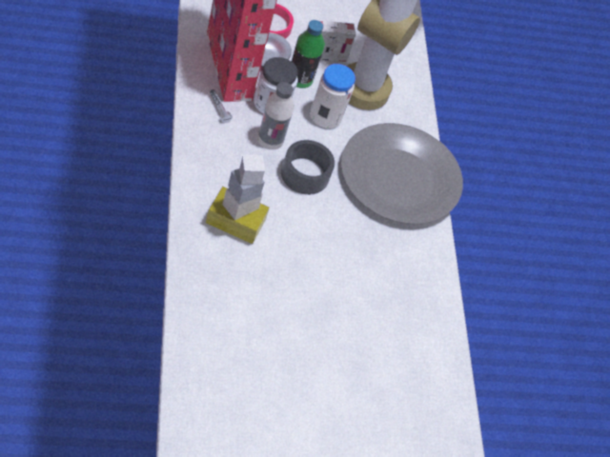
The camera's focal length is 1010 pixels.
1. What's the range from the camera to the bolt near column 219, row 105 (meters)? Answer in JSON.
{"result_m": 1.96}
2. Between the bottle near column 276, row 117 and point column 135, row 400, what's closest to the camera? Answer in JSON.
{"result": "bottle near column 276, row 117"}
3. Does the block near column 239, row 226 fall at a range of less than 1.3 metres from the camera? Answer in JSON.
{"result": false}
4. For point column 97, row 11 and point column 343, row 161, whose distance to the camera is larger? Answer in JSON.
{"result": "point column 97, row 11"}
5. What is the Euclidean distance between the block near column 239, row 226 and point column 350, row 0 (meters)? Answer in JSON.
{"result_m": 0.70}
